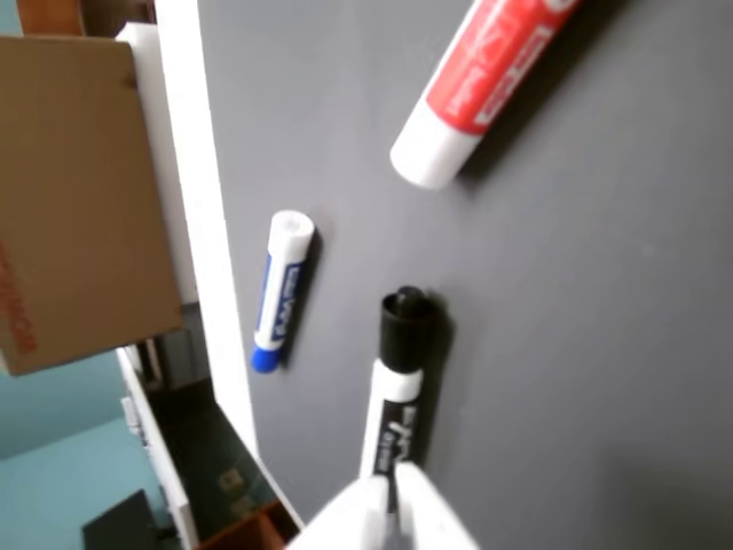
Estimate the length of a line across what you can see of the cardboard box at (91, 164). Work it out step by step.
Real span ≈ 44.5 cm
Opposite edges: (91, 38), (91, 355)
Apparent span = 355 − 38 = 317 px
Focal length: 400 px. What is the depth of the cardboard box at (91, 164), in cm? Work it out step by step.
Depth = focal length × real span / apparent span = 400 × 44.5 / 317 = 56.2 cm
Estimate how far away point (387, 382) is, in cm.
15.1
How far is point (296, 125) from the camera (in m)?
0.19
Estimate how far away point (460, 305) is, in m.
0.14
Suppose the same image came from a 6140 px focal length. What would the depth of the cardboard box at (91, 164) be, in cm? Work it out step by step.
Depth = focal length × real span / apparent span = 6140 × 44.5 / 317 = 861.9 cm
